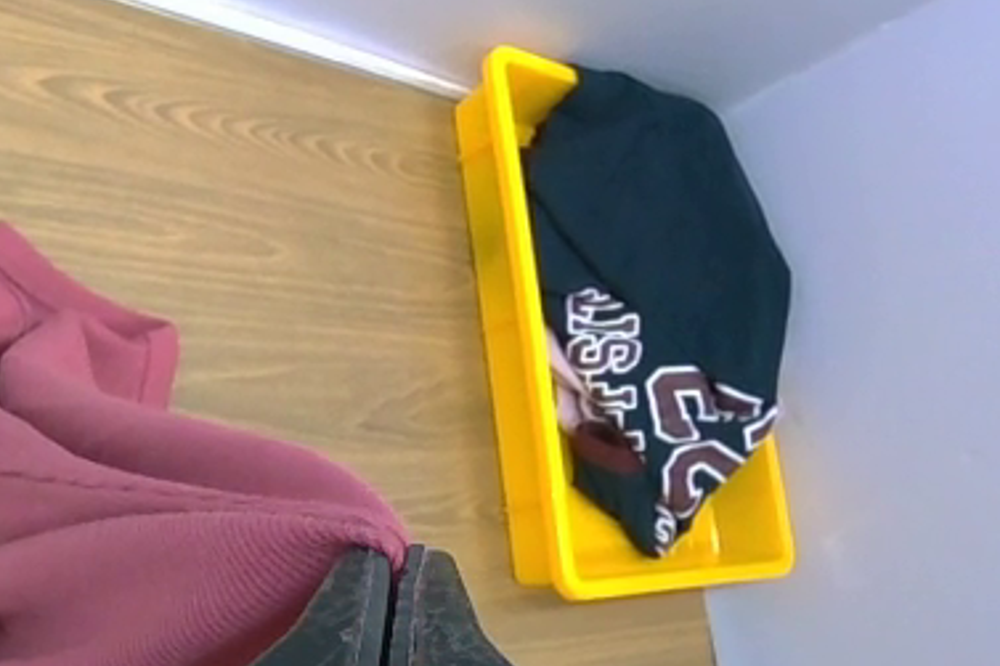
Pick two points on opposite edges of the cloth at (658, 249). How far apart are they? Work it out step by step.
Actual span ~ 31.6 cm
Endpoints: (625, 75), (705, 497)
Span in pixels = sqrt((705 - 625)**2 + (497 - 75)**2) = 430 px
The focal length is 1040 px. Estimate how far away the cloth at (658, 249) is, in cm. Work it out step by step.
Distance from the camera = focal length * actual span / span in pixels = 1040 * 31.6 / 430 = 76.4 cm
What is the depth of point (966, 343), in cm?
70.3
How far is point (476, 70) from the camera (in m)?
0.744
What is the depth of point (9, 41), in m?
0.546
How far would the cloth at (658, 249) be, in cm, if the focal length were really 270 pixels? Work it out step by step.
Distance from the camera = focal length * actual span / span in pixels = 270 * 31.6 / 430 = 19.8 cm
